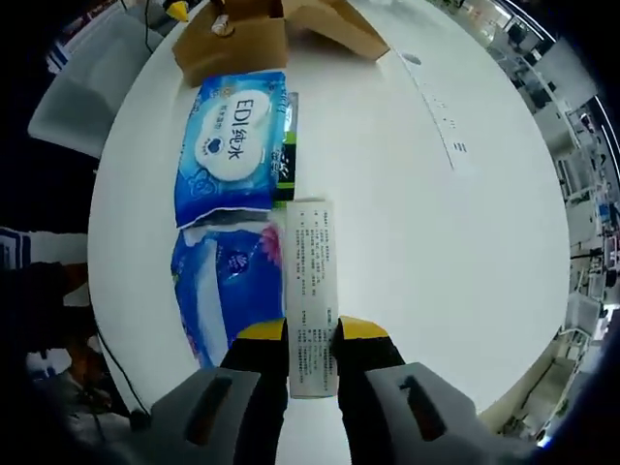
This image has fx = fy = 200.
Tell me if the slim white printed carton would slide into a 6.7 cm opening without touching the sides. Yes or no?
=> Yes.
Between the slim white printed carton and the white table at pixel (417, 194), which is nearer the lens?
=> The slim white printed carton.
